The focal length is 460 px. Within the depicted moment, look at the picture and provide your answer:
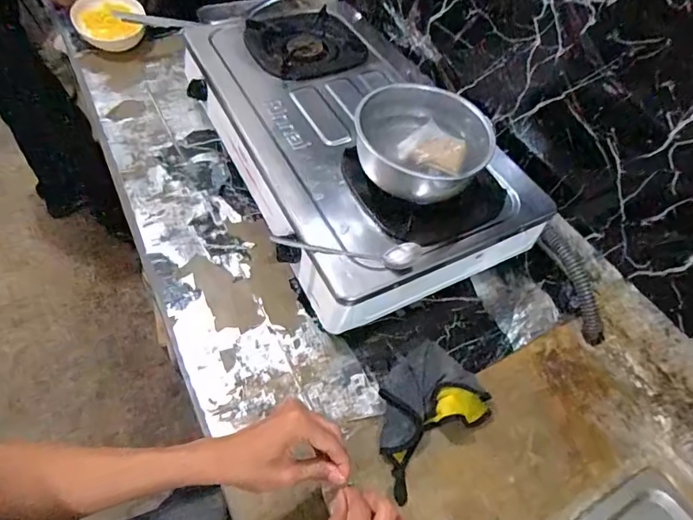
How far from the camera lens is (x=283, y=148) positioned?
727mm

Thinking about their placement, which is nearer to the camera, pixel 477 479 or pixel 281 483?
pixel 281 483

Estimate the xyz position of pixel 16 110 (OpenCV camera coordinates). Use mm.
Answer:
(-1076, -488, 1489)

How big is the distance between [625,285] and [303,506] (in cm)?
52.9

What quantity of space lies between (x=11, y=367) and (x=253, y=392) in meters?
1.149

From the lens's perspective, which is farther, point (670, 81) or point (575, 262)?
point (575, 262)

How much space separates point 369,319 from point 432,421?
0.156 m

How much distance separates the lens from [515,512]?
55.2 centimetres

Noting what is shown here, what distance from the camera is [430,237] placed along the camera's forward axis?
24.96 inches

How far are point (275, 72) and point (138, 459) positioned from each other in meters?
0.668

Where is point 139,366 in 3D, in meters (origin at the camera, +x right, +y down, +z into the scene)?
(-0.617, 0.319, 1.380)

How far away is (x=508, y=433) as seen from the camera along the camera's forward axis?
60.2 cm

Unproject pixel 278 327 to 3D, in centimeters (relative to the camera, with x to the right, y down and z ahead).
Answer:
(-9.9, 9.9, 67.5)

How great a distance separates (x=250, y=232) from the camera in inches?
30.42

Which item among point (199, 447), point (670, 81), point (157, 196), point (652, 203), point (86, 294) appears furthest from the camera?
point (86, 294)

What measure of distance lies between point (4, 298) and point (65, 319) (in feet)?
0.804

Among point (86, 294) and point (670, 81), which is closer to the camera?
point (670, 81)

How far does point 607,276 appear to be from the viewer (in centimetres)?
68.0

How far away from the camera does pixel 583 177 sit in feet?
2.177

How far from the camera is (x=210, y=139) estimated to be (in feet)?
2.887

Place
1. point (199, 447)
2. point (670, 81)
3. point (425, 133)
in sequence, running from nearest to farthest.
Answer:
point (199, 447)
point (670, 81)
point (425, 133)

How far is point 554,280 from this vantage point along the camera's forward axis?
2.412 ft

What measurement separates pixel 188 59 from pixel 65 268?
39.91 inches
